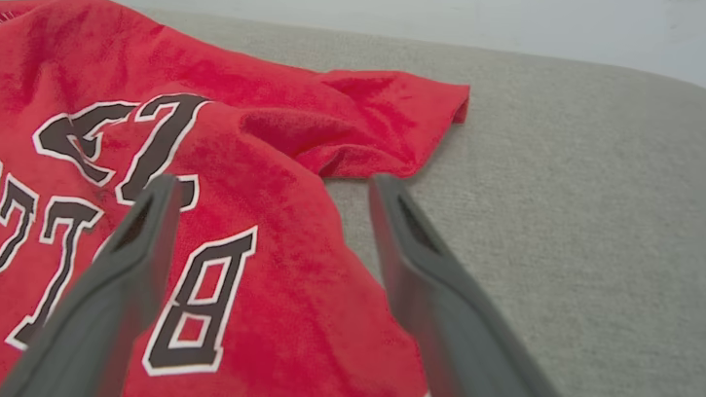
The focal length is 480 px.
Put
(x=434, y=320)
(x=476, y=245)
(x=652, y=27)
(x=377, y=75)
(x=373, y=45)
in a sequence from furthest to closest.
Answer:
(x=652, y=27) > (x=373, y=45) > (x=377, y=75) > (x=476, y=245) > (x=434, y=320)

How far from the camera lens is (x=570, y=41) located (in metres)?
0.565

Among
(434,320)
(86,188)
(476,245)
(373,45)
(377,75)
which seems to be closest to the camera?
(434,320)

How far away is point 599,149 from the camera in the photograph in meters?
0.316

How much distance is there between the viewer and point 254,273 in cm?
19.4

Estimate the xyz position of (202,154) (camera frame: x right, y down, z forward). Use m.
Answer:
(-0.069, -0.020, 0.209)

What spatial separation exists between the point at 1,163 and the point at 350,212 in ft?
0.553

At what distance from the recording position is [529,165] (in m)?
0.289

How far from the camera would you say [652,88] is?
405mm

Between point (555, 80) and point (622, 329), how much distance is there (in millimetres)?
217

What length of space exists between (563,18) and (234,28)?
1.228ft

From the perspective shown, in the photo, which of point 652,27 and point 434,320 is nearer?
point 434,320

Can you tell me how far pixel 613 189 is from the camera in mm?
289

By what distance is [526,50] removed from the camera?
22.65 inches

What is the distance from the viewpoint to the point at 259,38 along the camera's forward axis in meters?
0.360

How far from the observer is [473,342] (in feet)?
0.252

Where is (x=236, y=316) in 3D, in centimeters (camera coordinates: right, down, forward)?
(-4.5, 4.6, 18.2)

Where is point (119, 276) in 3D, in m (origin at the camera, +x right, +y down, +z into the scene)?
(-0.039, 0.013, 0.075)

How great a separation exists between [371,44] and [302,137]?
0.184 meters

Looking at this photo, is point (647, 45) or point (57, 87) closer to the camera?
point (57, 87)

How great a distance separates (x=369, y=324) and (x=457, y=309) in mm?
103

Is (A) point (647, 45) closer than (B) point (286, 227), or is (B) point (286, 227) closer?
(B) point (286, 227)
